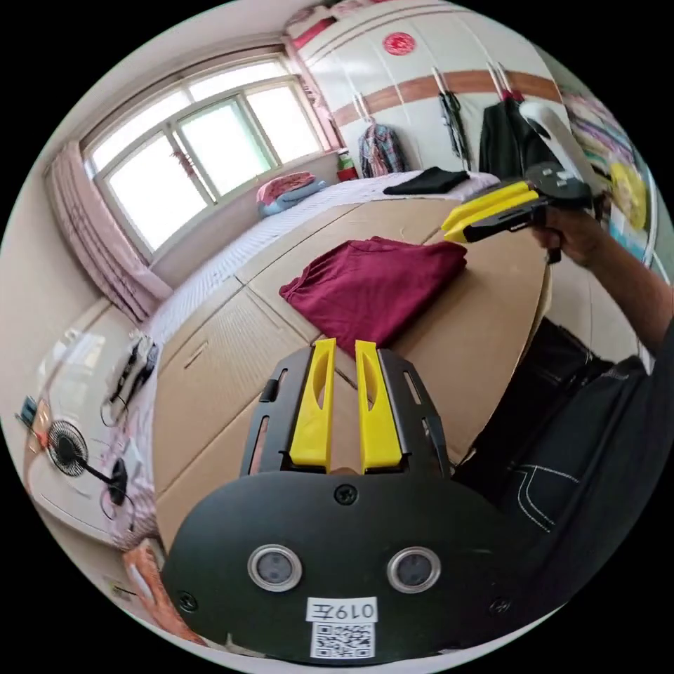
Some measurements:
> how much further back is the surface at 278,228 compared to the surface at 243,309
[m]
0.852 m
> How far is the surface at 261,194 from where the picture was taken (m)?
2.057 m
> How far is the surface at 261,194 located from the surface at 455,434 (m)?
3.011 m
